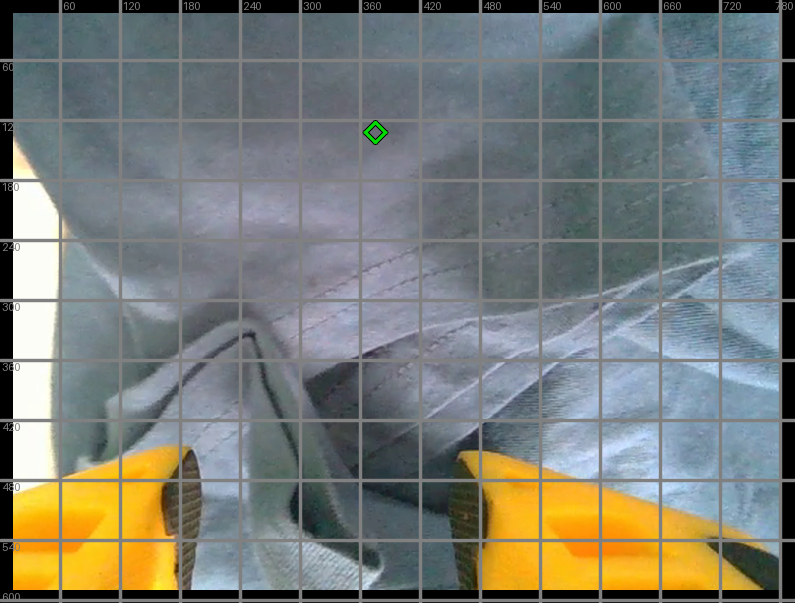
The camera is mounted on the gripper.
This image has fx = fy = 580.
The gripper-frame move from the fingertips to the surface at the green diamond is 9 mm to the right, 46 mm up and 44 mm forward.
